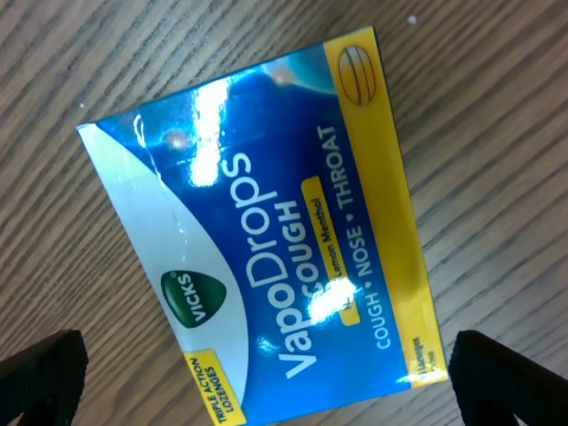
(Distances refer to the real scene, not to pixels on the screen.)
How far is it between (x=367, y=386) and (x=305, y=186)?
0.071 metres

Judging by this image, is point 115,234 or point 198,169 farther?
point 115,234

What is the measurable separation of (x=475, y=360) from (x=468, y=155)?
0.070m

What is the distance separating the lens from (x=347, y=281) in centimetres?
11.3

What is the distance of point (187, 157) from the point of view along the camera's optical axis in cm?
10.1

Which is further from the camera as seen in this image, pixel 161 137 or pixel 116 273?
pixel 116 273

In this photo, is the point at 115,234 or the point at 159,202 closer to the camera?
the point at 159,202

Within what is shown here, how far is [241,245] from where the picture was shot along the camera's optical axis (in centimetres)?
10.8

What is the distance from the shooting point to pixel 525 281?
0.145m

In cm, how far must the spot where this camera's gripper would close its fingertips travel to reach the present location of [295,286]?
2.4

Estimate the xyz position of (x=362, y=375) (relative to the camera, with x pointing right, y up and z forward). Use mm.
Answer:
(25, -53, 125)

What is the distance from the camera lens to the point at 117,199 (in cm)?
10.4

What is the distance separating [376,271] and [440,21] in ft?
0.251

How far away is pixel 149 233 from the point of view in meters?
0.107

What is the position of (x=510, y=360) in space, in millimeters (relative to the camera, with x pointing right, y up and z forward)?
(43, -28, 76)

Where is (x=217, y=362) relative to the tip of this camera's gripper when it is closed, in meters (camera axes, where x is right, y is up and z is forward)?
(-0.016, -0.013, 0.026)

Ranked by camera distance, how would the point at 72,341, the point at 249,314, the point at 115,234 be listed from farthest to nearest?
1. the point at 115,234
2. the point at 249,314
3. the point at 72,341

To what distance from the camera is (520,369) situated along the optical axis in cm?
7.2

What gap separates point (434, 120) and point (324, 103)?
0.047 m

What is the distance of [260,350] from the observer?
0.120 m

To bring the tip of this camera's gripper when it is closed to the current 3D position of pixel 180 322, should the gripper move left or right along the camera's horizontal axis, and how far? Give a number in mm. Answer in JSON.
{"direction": "left", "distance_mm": 26}

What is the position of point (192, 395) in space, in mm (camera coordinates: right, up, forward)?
(-39, -78, 162)

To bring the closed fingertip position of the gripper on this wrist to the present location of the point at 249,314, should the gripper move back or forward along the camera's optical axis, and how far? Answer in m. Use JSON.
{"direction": "forward", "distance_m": 0.020}

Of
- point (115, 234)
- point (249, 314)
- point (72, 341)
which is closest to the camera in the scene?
point (72, 341)

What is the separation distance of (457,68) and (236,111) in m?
0.072

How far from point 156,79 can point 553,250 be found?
0.148 metres

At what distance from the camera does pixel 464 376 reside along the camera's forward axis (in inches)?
3.55
